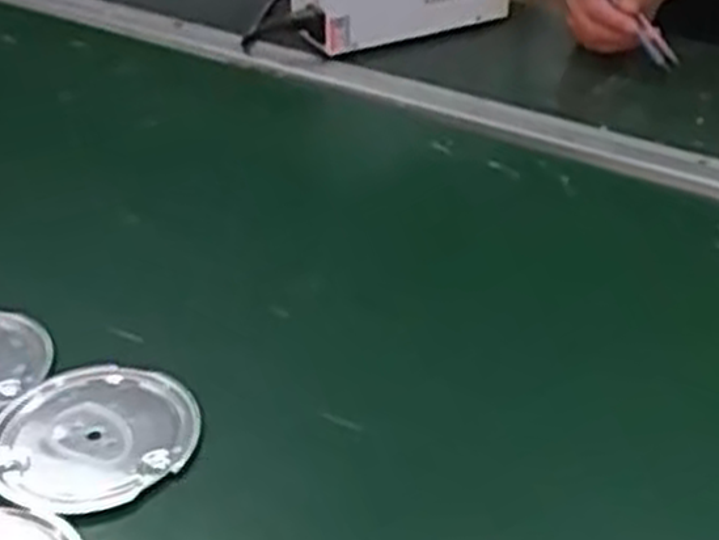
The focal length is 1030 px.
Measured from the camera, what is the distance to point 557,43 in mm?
1005

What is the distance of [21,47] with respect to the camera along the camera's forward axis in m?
0.99

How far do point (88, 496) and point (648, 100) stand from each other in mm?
579

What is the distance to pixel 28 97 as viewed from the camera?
974mm

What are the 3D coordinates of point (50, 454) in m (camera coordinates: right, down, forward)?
(-0.161, 0.096, 0.551)

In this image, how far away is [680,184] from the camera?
2.484ft

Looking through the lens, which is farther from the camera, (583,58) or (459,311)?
(583,58)

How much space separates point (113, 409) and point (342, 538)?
0.540ft

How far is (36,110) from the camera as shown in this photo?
97.3 cm

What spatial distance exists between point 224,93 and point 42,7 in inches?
9.97

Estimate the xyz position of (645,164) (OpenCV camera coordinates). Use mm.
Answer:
(223, -82, 787)

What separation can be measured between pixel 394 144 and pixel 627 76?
0.780ft

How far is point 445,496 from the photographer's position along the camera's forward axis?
62.9 centimetres

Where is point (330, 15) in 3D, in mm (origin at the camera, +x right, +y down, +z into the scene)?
(-25, -224, 910)

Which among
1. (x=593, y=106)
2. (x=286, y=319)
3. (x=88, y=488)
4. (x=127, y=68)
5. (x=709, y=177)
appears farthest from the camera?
(x=127, y=68)

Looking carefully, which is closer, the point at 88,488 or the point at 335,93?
the point at 88,488

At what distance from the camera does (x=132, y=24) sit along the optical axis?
1009 millimetres

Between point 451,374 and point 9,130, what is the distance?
1.744ft

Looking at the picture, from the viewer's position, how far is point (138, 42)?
991 mm

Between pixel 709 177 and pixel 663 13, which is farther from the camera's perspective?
pixel 663 13

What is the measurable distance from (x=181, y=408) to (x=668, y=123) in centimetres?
48.0

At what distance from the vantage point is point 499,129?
82.9cm

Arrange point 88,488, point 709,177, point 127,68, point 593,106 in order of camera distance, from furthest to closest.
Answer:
1. point 127,68
2. point 593,106
3. point 709,177
4. point 88,488
